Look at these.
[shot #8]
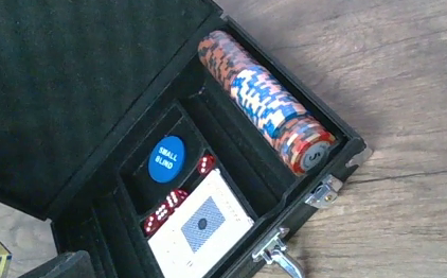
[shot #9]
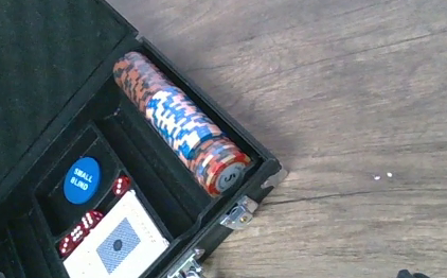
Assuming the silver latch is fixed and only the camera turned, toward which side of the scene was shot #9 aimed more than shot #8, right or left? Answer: Right
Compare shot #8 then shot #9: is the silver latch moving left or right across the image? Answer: Left
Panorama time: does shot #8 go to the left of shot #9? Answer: Yes
